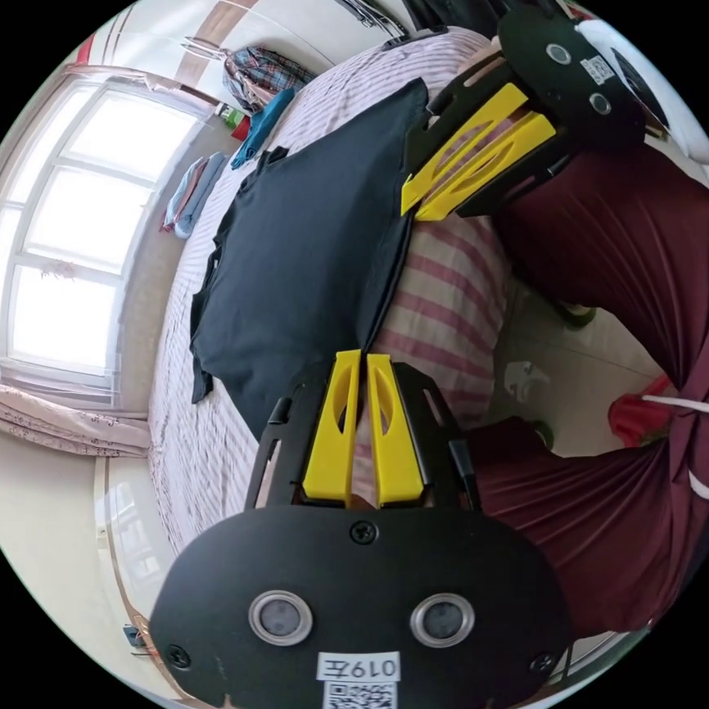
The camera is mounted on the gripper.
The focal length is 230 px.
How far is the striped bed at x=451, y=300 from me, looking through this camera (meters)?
Looks like 0.284 meters.
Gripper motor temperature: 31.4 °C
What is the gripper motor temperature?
31.4 °C
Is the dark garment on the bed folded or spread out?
Spread out
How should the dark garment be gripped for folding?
Pinch its edge at two corners
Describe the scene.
A dark garment lies on a bed with striped covers, held along its edge by two black grippers with yellow fingers. Other clothes are piled on the far side of the bed, near a bright window with a curtain. A person in loose maroon trousers is beside the bed.
